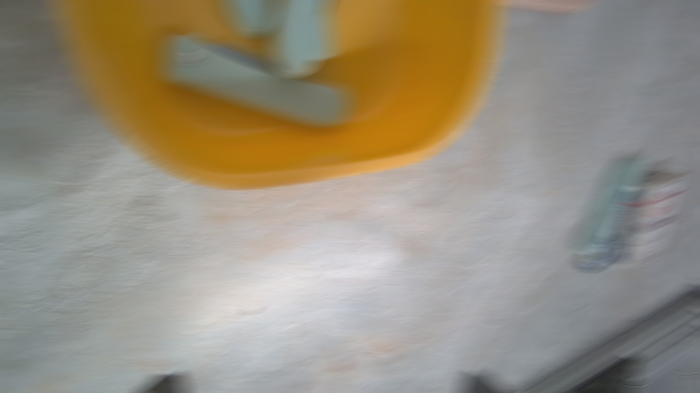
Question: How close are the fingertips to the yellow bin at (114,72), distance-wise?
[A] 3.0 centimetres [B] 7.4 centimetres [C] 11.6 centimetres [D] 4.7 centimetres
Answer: C

